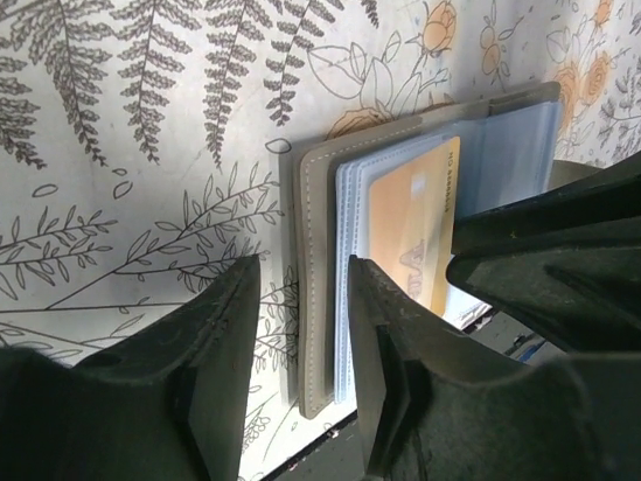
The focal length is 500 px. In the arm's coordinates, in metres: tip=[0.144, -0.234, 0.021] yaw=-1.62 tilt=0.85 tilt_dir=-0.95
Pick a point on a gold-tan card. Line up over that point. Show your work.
Gold-tan card: pixel (411, 195)
Spot straight below the gripper: (278, 254)
Error right in the image: about 0.051 m
Error up in the image: about 0.010 m
Image right, in the arm's axes = (cos(yaw), sin(yaw)) = (cos(-1.62), sin(-1.62)) = (-0.049, -0.999)
Image up, in the arm's axes = (-sin(yaw), cos(yaw)) = (0.999, -0.049)
Move = error right * image right + error up * image up = 0.051 * (-0.049, -0.999) + 0.010 * (0.999, -0.049) = (0.007, -0.051) m
New position = tip + move = (0.144, -0.234) + (0.007, -0.051) = (0.151, -0.285) m
Length of the move = sqrt(0.007^2 + (-0.051)^2) = 0.051 m
Lined up before the move (within 0.02 m)? 0.051 >= 0.02, so no
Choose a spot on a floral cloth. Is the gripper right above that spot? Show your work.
Floral cloth: pixel (82, 71)
Spot straight below the gripper: (278, 254)
Error right in the image: about -0.050 m
Error up in the image: about 0.061 m
Image right, in the arm's axes = (cos(yaw), sin(yaw)) = (cos(-1.62), sin(-1.62)) = (-0.049, -0.999)
Image up, in the arm's axes = (-sin(yaw), cos(yaw)) = (0.999, -0.049)
Move = error right * image right + error up * image up = -0.050 * (-0.049, -0.999) + 0.061 * (0.999, -0.049) = (0.063, 0.047) m
New position = tip + move = (0.144, -0.234) + (0.063, 0.047) = (0.207, -0.187) m
Length of the move = sqrt(0.063^2 + 0.047^2) = 0.079 m
Lined up (within 0.02 m)? 0.079 >= 0.02, so no
